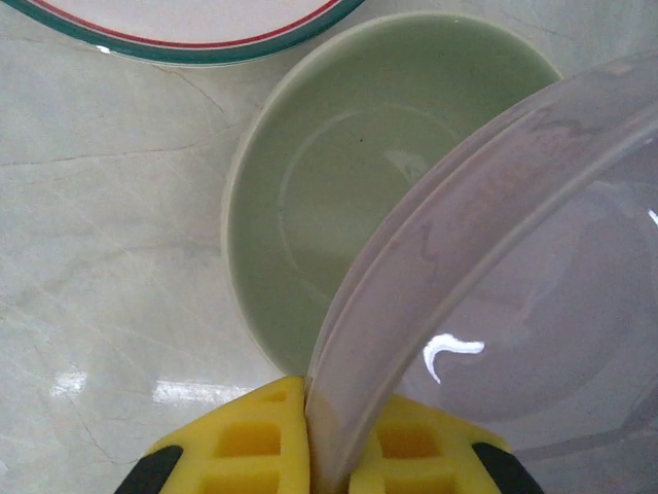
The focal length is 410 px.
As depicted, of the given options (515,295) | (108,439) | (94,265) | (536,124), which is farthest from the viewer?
(108,439)

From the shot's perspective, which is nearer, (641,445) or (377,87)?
(641,445)

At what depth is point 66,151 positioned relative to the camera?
173mm

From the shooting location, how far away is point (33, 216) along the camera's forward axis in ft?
0.578

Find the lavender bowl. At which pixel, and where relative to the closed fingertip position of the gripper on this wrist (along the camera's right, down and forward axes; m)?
[514,310], offset (0.058, -0.016, 0.031)

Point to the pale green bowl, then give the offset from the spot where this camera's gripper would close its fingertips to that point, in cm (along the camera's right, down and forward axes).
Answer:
[329,175], offset (0.2, -7.2, 11.3)

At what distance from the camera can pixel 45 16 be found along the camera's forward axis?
0.129 metres

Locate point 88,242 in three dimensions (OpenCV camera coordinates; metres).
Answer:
(-0.108, -0.003, 0.184)

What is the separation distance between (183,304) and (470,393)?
14.0 cm

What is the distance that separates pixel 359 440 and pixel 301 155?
159 mm

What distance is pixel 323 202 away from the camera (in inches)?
8.19

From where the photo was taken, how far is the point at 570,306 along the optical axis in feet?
0.414

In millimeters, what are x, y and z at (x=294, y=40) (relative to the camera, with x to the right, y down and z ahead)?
(-11, -78, 150)

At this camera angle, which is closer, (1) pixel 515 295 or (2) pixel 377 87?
(1) pixel 515 295

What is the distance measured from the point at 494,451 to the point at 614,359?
0.339 ft

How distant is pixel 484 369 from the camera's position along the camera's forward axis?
130 millimetres

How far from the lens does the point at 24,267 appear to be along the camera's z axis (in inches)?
7.08

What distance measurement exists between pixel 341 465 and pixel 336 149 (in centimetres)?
16.5

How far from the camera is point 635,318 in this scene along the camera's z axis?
130mm
